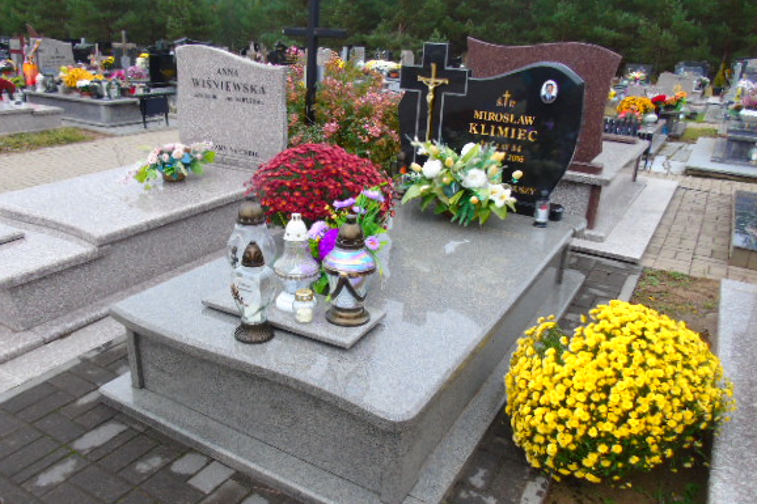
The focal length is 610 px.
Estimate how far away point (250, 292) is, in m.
2.04
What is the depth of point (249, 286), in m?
2.04
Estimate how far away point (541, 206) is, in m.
3.42
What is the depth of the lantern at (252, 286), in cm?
211.3
